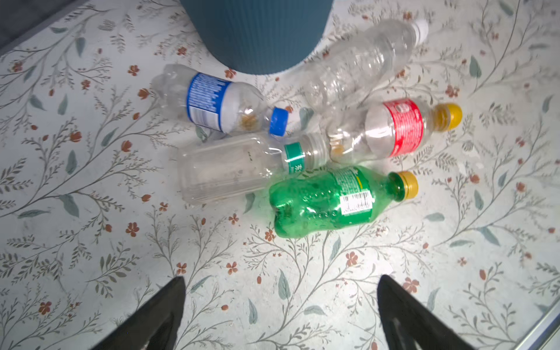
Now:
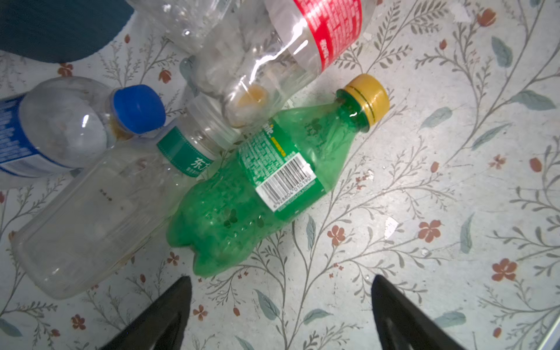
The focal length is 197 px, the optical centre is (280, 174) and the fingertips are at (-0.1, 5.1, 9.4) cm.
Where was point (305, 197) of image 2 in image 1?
[360, 216]
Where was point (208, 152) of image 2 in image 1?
[306, 165]
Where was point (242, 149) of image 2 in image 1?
[336, 173]
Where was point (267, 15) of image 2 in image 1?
[366, 115]
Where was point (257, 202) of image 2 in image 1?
[336, 204]
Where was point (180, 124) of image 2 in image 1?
[301, 142]
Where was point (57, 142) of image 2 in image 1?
[230, 114]
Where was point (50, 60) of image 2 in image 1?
[226, 64]
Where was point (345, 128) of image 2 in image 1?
[384, 193]
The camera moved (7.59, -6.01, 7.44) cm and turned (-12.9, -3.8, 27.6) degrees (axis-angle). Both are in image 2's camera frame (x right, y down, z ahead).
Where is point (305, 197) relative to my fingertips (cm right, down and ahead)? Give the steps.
Match in image 1: (360, 216)
Lens distortion: small
With the camera's turn undone = (360, 216) rotated by (12.9, 3.8, -27.6) degrees = (375, 127)
Parallax in x = 375 − 305 = 70 px
Pixels from centre = 375 − 280 = 95 px
Depth = (focal length × move right − pixels from centre × move ahead) ÷ parallax = (197 × 7.59 − 95 × 7.44) ÷ 70 = (1495.23 − 706.8) ÷ 70 = 788.43 ÷ 70 = 11.3 cm
Right of the camera = (x − centre x) × depth ÷ focal length = (305 − 280) × 11.3 ÷ 197 = 1.4 cm
Down from the camera = (y − centre y) × depth ÷ focal length = (197 − 174) × 11.3 ÷ 197 = 1.3 cm
From the fingertips = (right, down, depth) − fingertips = (1.4, 1.3, 11.3) − (-0.1, 5.1, 9.4) = (1.5, -3.8, 1.9) cm
Between the fingers? no
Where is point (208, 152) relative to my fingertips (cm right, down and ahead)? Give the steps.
Match in image 1: (306, 165)
Lens distortion: small
With the camera's turn undone = (306, 165) rotated by (12.9, 3.8, -27.6) degrees = (302, 106)
Parallax in x = 302 − 208 = 94 px
Pixels from centre = 302 − 280 = 22 px
Depth = (focal length × move right − pixels from centre × move ahead) ÷ parallax = (197 × 7.59 − 22 × 7.44) ÷ 94 = (1495.23 − 163.68) ÷ 94 = 1331.55 ÷ 94 = 14.2 cm
Right of the camera = (x − centre x) × depth ÷ focal length = (208 − 280) × 14.2 ÷ 197 = -5.2 cm
Down from the camera = (y − centre y) × depth ÷ focal length = (152 − 174) × 14.2 ÷ 197 = -1.6 cm
From the fingertips = (right, down, depth) − fingertips = (-5.2, -1.6, 14.2) − (-0.1, 5.1, 9.4) = (-5.1, -6.7, 4.8) cm
Between the fingers? no
